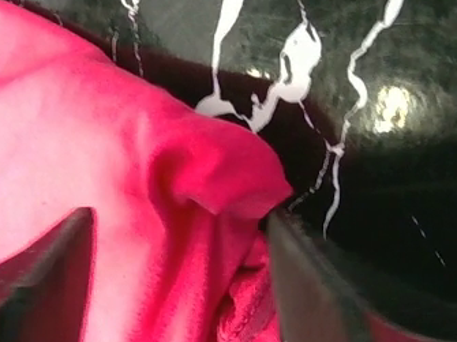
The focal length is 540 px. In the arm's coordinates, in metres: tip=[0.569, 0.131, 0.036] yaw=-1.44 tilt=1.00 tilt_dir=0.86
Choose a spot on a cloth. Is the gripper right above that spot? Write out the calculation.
Cloth: at (47, 130)
Where the gripper would land: (180, 218)
Offset right in the image: about -0.057 m
Offset up in the image: about 0.020 m
Image right, in the arm's axes = (cos(yaw), sin(yaw)) = (cos(-1.44), sin(-1.44)) = (0.130, -0.991)
Image up, in the arm's axes = (-sin(yaw), cos(yaw)) = (0.991, 0.130)
Move = offset right * image right + offset up * image up = -0.057 * (0.130, -0.991) + 0.020 * (0.991, 0.130) = (0.012, 0.059) m
Goal = tip + move = (0.569, 0.131) + (0.012, 0.059) = (0.581, 0.190) m
Distance to move = sqrt(0.012^2 + 0.059^2) = 0.060 m
Lined up (within 0.02 m)? 0.060 >= 0.02, so no
